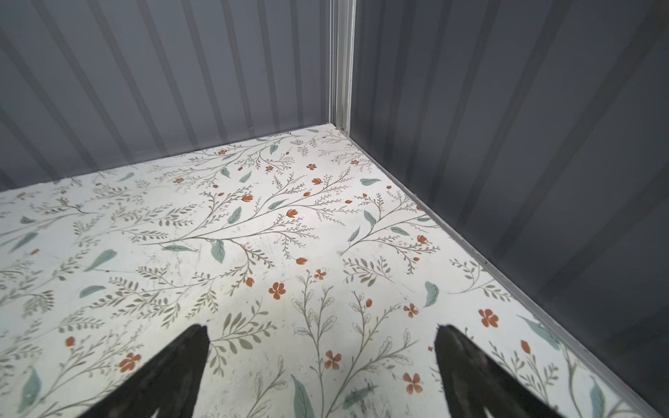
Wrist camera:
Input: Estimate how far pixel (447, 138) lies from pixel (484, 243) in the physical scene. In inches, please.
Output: 5.4 inches
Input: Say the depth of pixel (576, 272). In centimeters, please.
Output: 22.1 centimeters
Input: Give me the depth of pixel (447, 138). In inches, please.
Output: 12.3 inches
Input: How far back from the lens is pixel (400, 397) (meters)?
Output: 0.173 meters
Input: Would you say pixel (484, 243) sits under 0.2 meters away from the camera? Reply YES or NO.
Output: NO
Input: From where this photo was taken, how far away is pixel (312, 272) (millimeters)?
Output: 250 millimeters
